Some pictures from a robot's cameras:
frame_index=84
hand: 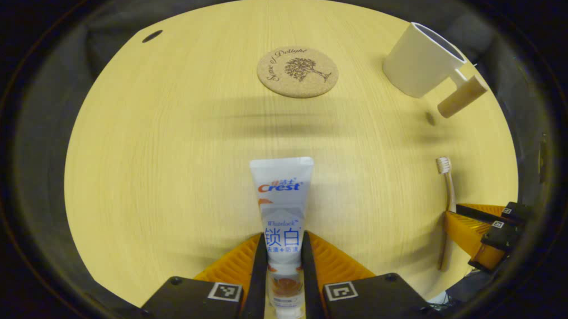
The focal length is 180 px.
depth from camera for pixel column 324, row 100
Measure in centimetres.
19.2
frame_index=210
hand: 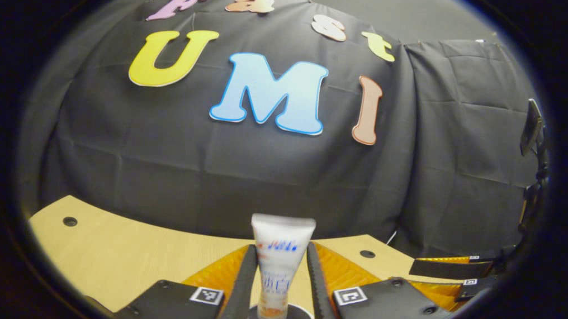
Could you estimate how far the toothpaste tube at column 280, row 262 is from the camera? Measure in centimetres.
9.4
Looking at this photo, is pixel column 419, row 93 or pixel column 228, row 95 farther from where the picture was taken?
pixel column 419, row 93
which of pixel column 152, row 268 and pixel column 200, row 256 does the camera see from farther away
pixel column 200, row 256
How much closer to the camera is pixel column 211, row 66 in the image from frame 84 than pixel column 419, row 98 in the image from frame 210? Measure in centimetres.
64.4
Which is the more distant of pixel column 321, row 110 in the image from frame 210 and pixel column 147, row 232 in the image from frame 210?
pixel column 321, row 110 in the image from frame 210
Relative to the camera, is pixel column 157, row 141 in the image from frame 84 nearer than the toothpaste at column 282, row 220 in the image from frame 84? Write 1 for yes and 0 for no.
0
